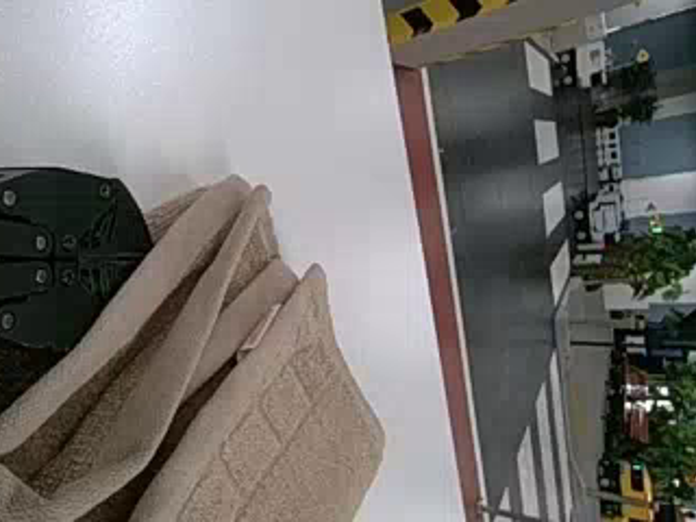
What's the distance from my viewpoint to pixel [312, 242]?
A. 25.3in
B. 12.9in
B.
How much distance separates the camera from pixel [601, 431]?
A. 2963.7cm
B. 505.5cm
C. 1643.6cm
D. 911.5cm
D.
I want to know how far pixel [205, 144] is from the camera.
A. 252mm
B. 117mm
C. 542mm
A.
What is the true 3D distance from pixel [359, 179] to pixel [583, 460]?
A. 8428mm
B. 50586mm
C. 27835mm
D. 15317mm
A.
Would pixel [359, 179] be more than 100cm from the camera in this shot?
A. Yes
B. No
B.
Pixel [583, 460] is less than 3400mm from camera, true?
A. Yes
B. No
B.
